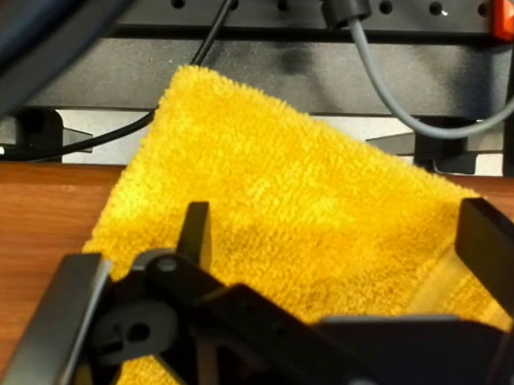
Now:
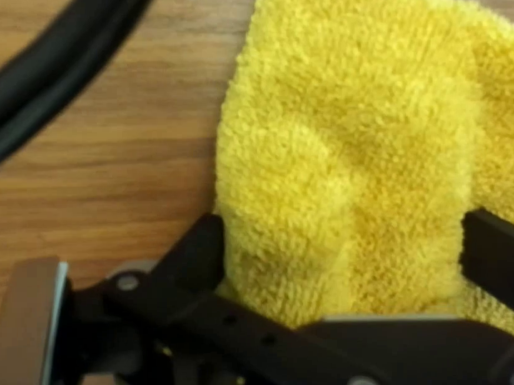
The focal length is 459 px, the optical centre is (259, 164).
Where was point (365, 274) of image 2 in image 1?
out of view
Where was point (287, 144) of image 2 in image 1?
out of view
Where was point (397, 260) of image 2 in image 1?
out of view
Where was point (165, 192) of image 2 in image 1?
out of view
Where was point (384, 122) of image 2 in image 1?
out of view
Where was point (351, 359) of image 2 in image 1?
on the gripper
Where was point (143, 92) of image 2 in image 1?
out of view
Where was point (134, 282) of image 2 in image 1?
on the gripper
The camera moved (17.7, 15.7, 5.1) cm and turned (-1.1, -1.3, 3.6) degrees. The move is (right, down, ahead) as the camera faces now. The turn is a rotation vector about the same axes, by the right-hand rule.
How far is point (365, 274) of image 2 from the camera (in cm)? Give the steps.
Match in image 1: out of view, so can't triangulate
Depth by eye ≈ 14.8 cm
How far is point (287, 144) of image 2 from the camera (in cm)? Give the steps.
Match in image 1: out of view, so can't triangulate
Depth by eye ≈ 14.2 cm
